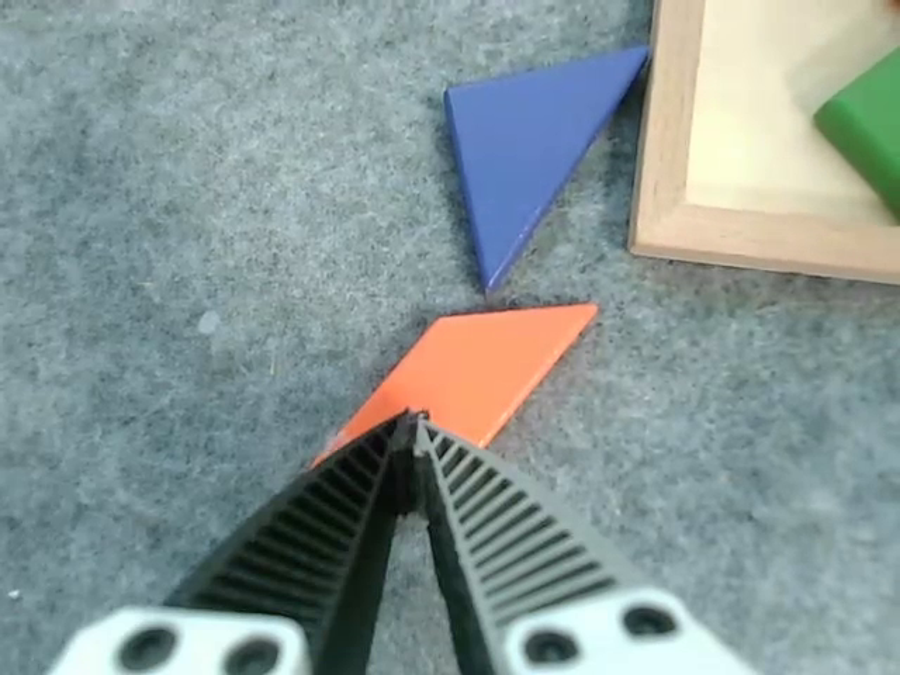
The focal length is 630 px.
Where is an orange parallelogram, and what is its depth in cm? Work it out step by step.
Pixel: (485, 369)
Edges: (412, 347), (503, 425)
Span in the image = sqrt((503 - 412)**2 + (425 - 347)**2) = 120 px
Actual span ~ 2.5 cm
Distance from the camera = focal length * actual span / span in the image = 630 * 2.5 / 120 = 13.1 cm
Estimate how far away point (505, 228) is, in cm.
13.7
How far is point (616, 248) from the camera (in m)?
0.14
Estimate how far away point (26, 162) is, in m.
0.16
